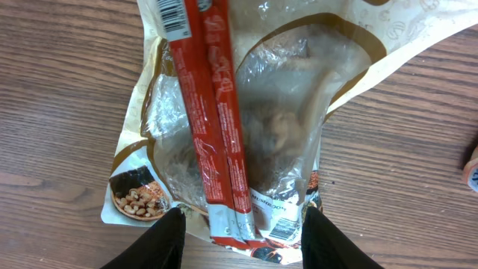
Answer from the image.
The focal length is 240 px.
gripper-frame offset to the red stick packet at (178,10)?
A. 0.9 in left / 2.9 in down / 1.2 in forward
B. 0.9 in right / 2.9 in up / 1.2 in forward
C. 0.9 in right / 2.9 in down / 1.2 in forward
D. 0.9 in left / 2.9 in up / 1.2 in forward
D
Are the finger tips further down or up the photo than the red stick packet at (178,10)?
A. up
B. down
B
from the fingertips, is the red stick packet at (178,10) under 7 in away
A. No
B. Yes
B
